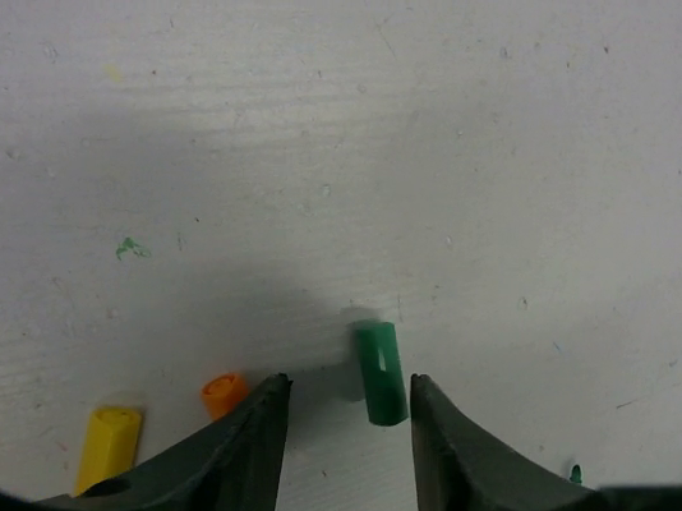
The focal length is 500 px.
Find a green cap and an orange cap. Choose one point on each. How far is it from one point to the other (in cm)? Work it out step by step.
Green cap: at (378, 374), depth: about 15.4 cm
Orange cap: at (224, 394), depth: about 13.9 cm
Gap across the image: about 4.3 cm
Depth gap = 15.4 - 13.9 = 1.5 cm
Straight-line distance = sqrt(gap across the image^2 + depth gap^2) = sqrt(4.3^2 + 1.5^2) = 4.6 cm
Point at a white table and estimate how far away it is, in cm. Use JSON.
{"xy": [478, 146], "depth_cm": 16.0}
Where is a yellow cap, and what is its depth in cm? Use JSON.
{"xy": [110, 440], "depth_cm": 12.8}
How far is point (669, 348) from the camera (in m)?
0.226
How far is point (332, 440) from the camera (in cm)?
16.3
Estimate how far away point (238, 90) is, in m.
0.127
